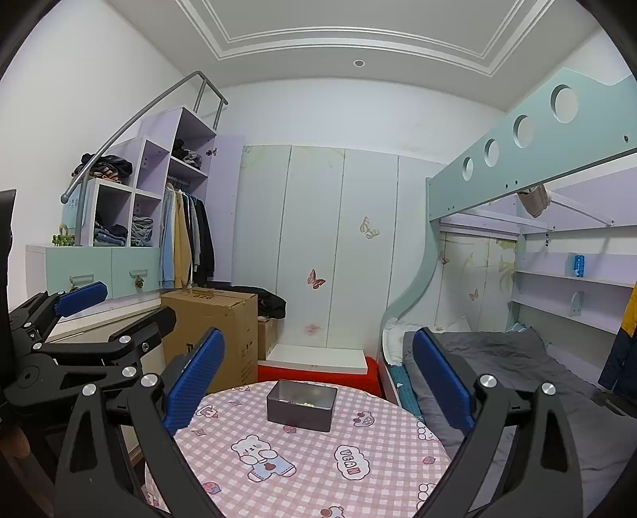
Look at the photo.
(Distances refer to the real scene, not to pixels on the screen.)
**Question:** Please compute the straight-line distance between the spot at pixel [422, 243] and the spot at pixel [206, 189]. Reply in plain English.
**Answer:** 159 centimeters

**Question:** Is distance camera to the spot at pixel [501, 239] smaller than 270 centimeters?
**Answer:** yes

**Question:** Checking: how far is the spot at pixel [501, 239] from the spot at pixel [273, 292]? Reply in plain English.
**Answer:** Estimated: 181 centimeters.

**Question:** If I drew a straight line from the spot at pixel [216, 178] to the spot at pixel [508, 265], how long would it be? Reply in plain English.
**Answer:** Approximately 234 centimeters.

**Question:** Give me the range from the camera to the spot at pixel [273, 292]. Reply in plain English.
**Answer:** 171 centimeters.

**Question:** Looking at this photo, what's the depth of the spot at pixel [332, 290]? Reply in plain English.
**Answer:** Close to 168 centimeters.

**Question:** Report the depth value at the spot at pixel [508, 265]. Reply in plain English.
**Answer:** The depth is 154 centimeters.

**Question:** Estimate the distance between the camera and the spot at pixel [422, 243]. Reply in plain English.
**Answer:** Depth: 162 centimeters.

